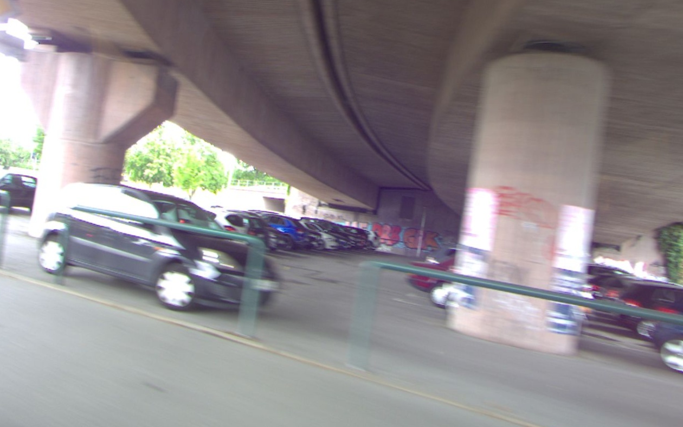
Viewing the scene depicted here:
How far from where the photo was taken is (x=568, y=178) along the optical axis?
8820mm

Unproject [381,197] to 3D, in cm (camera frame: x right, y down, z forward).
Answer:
(340, -135, 4715)

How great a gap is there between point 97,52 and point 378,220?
114ft

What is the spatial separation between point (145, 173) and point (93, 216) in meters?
62.2

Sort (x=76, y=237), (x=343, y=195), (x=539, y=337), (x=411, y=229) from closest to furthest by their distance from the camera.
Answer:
(x=76, y=237), (x=539, y=337), (x=343, y=195), (x=411, y=229)

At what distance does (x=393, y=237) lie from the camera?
46.7 metres

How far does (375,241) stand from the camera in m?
40.1

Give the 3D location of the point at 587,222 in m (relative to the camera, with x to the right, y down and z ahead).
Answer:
(4.05, 0.14, 9.15)

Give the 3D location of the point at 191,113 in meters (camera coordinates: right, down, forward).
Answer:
(-5.62, -3.60, 19.56)

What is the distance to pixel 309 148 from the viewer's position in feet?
99.9

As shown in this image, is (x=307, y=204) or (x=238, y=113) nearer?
(x=238, y=113)

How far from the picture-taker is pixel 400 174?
132 feet

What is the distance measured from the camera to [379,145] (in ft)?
103

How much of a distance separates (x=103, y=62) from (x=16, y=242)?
465 cm

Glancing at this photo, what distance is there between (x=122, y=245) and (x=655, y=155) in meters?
14.1

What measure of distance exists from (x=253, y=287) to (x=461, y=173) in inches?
702

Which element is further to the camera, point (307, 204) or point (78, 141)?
point (307, 204)

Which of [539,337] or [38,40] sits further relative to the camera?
[38,40]

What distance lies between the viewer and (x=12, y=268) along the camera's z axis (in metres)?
7.39

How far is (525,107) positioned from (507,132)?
47cm

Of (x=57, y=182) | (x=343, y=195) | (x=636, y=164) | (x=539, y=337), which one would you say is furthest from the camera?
(x=343, y=195)

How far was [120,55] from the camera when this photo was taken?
1389 cm

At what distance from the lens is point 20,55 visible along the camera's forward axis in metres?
7.03
